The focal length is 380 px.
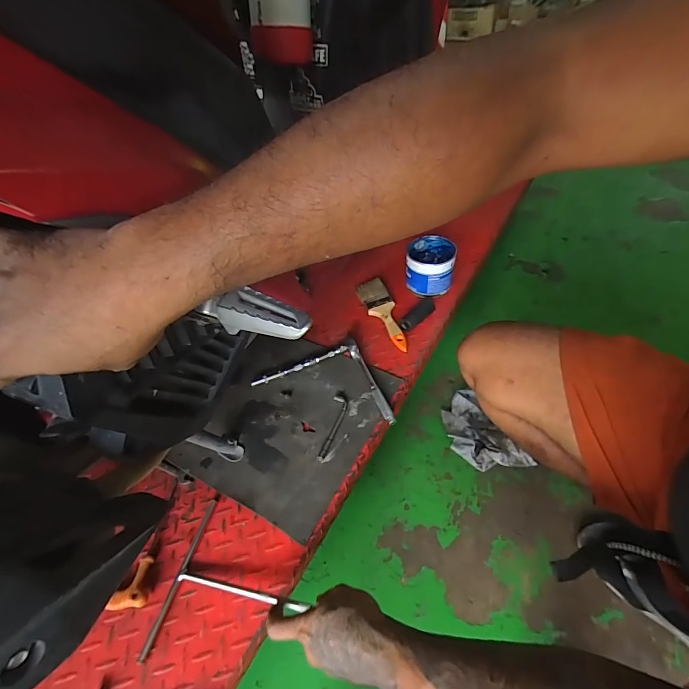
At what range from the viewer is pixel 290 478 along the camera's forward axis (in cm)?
59.4

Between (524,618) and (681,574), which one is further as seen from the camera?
(524,618)

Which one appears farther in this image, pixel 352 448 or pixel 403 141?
pixel 352 448

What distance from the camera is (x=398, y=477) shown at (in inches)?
28.66

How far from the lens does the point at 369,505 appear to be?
27.34 inches

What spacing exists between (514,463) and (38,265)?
0.749 metres

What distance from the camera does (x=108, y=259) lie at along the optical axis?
19.0cm

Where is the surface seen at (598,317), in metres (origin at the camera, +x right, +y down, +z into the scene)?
(0.647, -0.068, 0.968)

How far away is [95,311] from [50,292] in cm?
2.5

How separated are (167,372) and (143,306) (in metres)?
0.186

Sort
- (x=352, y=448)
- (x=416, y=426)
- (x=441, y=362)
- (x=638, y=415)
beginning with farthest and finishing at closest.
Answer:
(x=441, y=362), (x=416, y=426), (x=352, y=448), (x=638, y=415)

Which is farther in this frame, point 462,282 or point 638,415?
point 462,282

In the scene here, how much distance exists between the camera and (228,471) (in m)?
0.610

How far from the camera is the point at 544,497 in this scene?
0.676m

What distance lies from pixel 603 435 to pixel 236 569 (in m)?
0.492

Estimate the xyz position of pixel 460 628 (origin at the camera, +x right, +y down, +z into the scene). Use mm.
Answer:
(172, 421, 564)

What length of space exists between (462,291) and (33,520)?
30.13 inches

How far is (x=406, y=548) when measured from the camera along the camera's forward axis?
0.644 m

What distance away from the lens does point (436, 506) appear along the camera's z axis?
2.252ft

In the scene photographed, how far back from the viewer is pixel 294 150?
19.1 cm

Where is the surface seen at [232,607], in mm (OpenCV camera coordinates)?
(-143, 337, 487)

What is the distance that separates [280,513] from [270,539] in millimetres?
38

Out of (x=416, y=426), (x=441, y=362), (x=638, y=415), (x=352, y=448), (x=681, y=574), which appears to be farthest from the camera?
(x=441, y=362)
